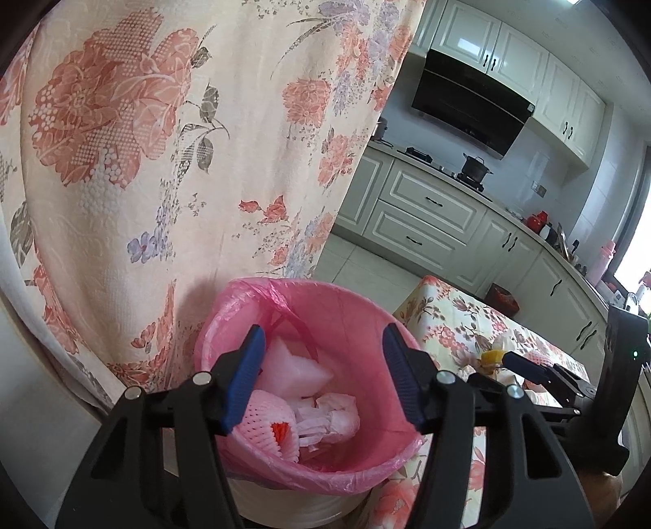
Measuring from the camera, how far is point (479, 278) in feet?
5.440

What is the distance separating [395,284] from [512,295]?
3.297 ft

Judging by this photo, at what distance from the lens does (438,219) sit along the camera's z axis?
1607 millimetres

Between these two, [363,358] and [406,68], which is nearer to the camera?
[363,358]

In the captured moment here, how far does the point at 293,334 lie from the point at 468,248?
167.9cm

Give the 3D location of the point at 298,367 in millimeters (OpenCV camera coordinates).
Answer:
(-35, 135, 323)

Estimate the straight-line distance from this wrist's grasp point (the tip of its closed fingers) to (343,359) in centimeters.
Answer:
26.2

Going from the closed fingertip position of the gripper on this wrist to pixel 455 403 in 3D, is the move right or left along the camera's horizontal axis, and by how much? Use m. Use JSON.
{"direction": "right", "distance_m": 0.042}

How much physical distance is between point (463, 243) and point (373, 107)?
143.1 centimetres

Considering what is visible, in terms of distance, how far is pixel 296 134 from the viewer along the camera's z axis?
10.73 inches

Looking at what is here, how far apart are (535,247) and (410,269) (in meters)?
1.043

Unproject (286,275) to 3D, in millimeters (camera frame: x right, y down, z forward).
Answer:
(-75, 14, 495)

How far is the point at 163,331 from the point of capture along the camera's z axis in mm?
170

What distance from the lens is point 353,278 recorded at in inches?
62.04

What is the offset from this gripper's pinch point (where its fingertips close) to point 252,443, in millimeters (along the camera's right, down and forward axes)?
(-51, 90, 11)

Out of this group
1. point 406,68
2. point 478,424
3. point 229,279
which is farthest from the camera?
point 406,68

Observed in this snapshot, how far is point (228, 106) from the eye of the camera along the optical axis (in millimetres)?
170

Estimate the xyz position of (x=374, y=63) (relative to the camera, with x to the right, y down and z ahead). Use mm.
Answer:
(99, -396, 359)

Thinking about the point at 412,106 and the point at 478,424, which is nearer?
the point at 478,424

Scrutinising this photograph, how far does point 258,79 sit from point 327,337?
0.336 metres

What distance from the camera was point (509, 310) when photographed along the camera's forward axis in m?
1.424

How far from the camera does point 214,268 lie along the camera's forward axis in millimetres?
278

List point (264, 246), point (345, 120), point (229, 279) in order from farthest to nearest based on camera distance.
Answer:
1. point (345, 120)
2. point (264, 246)
3. point (229, 279)

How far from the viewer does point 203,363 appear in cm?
17.8

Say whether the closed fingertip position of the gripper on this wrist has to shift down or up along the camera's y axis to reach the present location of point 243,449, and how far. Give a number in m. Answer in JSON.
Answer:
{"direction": "down", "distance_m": 0.091}

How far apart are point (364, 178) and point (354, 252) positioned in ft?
1.805

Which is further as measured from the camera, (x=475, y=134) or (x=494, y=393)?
(x=475, y=134)
